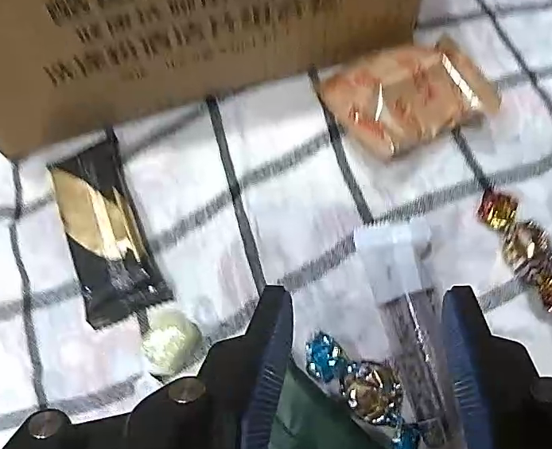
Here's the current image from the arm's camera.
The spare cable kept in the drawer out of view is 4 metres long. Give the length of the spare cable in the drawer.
The spare cable is 4 metres long.

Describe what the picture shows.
A black gripper hovers over a white cloth with dark grid lines, where wrapped sweets, small packets and a clear tube lie near a cardboard box.

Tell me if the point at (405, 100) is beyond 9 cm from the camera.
yes

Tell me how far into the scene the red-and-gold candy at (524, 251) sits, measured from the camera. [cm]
19.9

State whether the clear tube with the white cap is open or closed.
Closed, with its cap on.

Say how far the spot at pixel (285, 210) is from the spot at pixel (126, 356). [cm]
9.9

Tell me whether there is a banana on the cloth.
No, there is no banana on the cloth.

